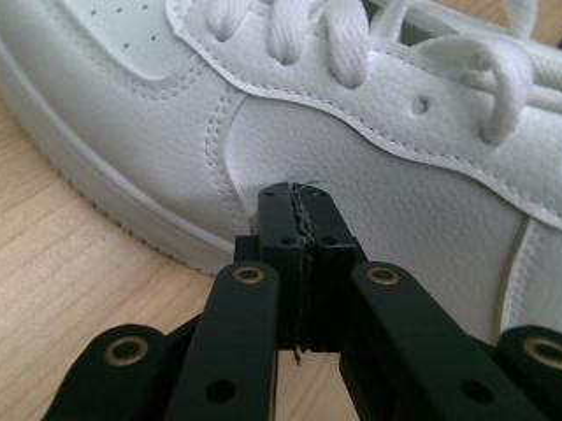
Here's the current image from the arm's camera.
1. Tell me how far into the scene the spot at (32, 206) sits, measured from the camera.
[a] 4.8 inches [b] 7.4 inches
a
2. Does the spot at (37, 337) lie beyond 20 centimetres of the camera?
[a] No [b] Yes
a
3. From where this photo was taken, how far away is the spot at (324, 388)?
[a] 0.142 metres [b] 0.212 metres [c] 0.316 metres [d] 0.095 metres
a
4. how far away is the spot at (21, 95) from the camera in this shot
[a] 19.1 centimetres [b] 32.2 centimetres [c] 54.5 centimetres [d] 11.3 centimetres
d
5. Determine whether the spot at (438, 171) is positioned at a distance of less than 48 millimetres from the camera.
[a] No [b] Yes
a
